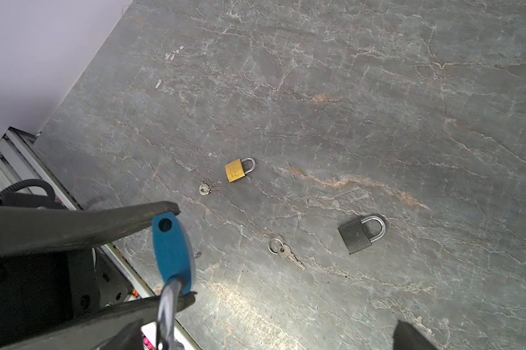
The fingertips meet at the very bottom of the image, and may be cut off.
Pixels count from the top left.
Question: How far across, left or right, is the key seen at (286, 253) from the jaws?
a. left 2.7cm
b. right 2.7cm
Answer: b

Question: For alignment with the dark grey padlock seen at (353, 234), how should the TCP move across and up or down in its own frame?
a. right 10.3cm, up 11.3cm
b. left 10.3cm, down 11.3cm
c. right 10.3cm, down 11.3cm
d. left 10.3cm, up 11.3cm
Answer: c

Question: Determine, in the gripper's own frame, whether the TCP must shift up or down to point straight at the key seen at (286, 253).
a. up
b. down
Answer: b

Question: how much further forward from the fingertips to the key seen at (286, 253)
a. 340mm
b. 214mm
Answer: b

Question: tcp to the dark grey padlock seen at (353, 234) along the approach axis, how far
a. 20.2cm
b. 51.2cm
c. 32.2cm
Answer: a

